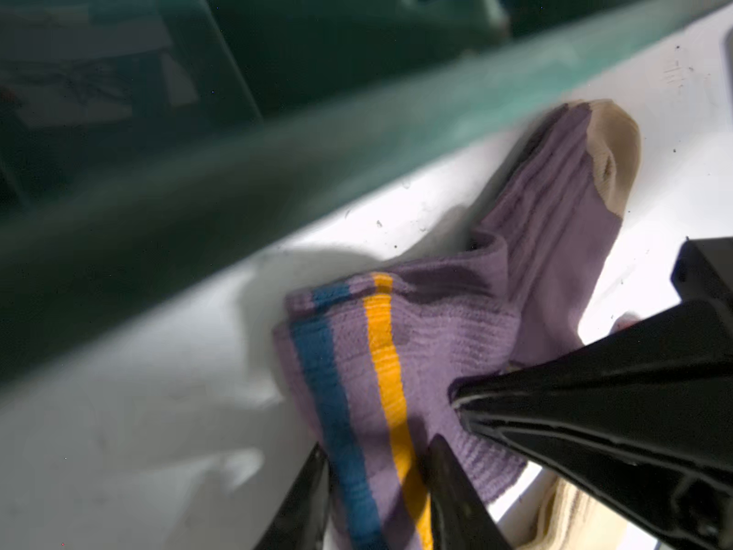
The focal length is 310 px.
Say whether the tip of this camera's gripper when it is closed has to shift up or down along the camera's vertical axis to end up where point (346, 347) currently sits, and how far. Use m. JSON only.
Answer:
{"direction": "up", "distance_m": 0.031}

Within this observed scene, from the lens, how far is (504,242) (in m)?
0.114

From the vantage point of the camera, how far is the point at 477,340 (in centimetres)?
10.9

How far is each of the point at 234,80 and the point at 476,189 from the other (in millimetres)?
96

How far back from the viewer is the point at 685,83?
0.848ft

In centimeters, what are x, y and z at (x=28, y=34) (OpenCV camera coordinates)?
(-7.3, -4.9, 6.9)

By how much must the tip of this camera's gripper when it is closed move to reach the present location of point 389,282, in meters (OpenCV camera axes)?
(0.005, -0.048, 0.007)

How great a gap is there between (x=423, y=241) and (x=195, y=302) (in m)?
0.078

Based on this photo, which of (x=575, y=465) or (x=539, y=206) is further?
(x=539, y=206)

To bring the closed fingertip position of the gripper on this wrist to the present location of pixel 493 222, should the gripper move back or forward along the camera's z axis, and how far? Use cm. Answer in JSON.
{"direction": "forward", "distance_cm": 3.0}

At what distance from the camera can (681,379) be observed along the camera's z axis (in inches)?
3.02

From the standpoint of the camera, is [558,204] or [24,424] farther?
[558,204]

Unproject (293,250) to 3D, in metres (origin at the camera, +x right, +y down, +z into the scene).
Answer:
(-0.023, -0.007, 0.097)

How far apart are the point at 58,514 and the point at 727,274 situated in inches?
7.16

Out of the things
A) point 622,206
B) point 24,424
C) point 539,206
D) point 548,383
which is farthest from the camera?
point 622,206

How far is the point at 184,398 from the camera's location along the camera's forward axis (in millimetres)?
84

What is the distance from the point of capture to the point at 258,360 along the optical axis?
93 millimetres

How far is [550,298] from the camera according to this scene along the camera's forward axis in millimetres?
142

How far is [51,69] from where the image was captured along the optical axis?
7.1 cm

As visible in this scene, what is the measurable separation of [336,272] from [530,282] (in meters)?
0.089

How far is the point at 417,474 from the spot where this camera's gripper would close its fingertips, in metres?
0.014

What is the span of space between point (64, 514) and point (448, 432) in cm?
10.7

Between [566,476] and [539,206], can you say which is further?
[539,206]

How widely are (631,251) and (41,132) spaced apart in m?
0.285

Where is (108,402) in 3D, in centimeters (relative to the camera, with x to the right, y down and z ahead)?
(-6.2, 2.9, 7.7)

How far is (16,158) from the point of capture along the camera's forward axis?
2.69 inches

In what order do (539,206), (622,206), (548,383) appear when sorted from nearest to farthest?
(548,383) → (539,206) → (622,206)
